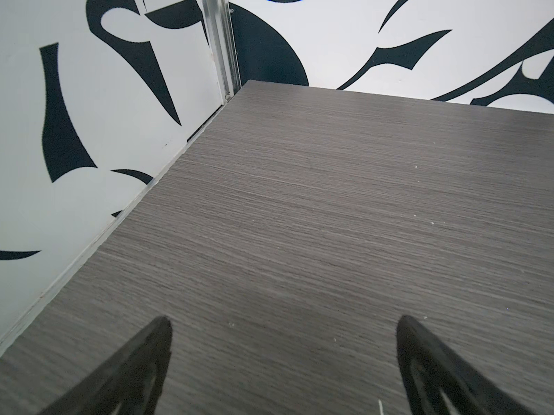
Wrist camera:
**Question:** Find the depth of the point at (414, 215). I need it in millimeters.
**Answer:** 220 millimeters.

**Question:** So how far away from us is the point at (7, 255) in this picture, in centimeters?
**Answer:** 20.2 centimeters.

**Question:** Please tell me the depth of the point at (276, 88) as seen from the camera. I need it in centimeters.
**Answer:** 41.0 centimeters.

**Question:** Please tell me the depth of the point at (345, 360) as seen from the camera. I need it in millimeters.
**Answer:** 148 millimeters.

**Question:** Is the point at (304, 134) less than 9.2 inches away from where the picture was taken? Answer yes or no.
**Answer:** No.

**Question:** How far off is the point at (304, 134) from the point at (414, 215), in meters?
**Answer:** 0.168 meters.

